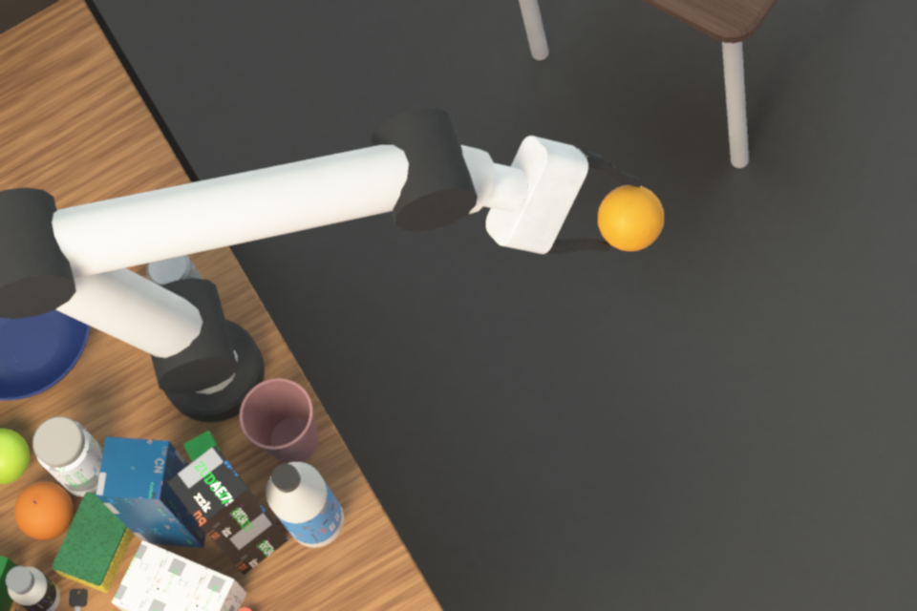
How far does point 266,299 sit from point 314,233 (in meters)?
0.134

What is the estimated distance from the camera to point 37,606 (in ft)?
8.905

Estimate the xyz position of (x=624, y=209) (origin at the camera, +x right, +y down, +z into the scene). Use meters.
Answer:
(0.191, -0.110, 2.708)

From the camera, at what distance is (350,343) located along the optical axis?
3.709 meters

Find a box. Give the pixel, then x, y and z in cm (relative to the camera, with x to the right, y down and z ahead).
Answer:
(227, 510), at (-25.0, 22.2, 255.3)

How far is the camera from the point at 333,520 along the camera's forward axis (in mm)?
2697

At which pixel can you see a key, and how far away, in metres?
(78, 598), 2.750 metres

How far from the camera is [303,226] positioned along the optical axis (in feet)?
8.227

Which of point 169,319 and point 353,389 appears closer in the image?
point 169,319

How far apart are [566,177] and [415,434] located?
3.529 ft

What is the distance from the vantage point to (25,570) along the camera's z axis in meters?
2.679

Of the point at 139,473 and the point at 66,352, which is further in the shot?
the point at 66,352

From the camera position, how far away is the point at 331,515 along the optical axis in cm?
268.2

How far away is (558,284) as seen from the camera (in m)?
3.696

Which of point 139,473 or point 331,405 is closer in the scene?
point 139,473

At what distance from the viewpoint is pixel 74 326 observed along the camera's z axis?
2.862 m

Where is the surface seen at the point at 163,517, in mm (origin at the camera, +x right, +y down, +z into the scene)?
(-330, 238, 2638)

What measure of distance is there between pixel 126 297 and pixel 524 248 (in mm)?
460

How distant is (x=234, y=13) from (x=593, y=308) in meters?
0.816
